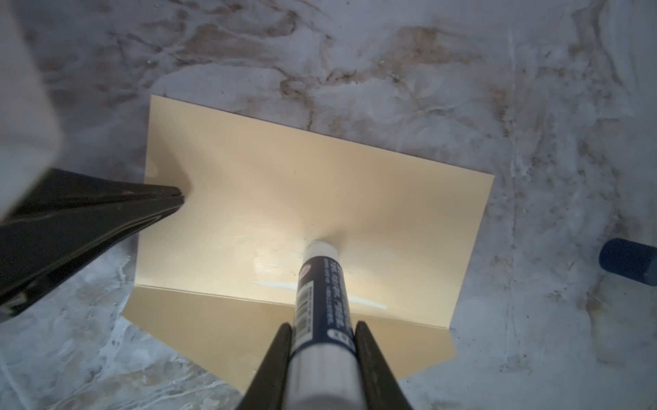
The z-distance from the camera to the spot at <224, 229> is 14.7 centimeters.
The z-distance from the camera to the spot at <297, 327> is 8.7 centimeters.
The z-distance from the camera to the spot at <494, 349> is 18.3 centimeters.
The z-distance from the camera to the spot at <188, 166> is 13.9 centimeters.
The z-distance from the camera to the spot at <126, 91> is 13.0 centimeters.
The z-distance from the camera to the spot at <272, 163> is 14.3 centimeters.
